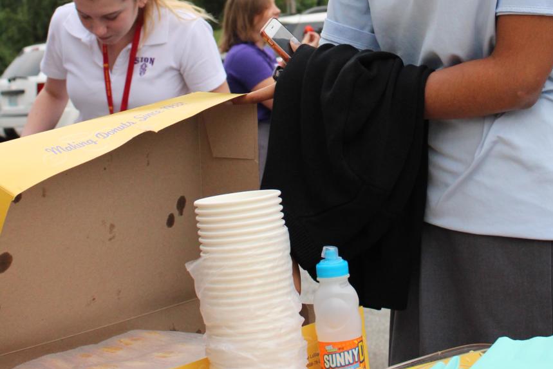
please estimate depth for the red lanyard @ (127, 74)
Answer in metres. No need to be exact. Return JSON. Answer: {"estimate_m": 2.96}
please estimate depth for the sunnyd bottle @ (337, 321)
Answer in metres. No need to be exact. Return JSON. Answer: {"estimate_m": 1.79}
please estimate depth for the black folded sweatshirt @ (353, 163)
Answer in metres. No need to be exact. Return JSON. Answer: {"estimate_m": 1.86}
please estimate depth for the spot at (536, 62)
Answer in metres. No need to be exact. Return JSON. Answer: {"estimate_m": 1.80}
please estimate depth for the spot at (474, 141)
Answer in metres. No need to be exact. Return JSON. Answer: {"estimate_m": 1.87}
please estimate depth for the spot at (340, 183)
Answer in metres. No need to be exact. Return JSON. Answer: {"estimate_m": 1.88}
